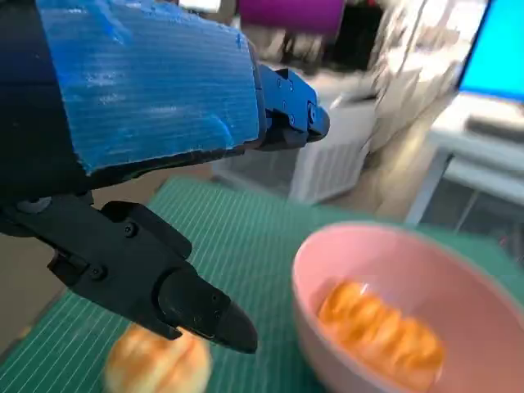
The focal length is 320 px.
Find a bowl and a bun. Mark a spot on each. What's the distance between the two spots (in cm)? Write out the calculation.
Bowl: at (327, 360), depth ≈ 22.0 cm
Bun: at (156, 363), depth ≈ 22.7 cm
Offset across the image ≈ 12.1 cm
Depth offset = 22.7 - 22.0 = 0.7 cm
Total distance = √(offset across the image² + depth offset²) = √(12.1² + 0.7²) = 12.1 cm
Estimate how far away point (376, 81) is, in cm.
182.0
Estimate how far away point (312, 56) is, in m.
1.787
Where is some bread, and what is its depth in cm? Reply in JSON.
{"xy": [381, 332], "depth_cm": 27.7}
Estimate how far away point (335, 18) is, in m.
1.508
